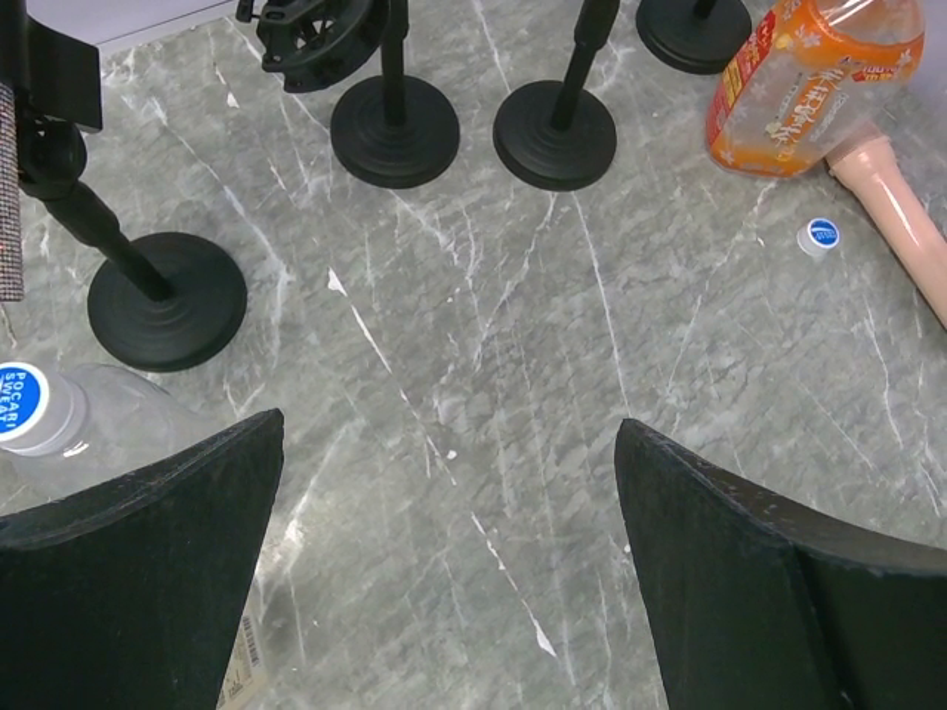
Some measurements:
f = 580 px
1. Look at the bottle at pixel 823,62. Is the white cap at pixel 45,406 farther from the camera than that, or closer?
Closer.
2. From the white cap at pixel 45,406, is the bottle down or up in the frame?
Up.
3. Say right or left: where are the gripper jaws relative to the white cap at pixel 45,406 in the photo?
Right.
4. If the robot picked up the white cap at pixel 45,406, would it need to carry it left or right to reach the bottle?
Right.
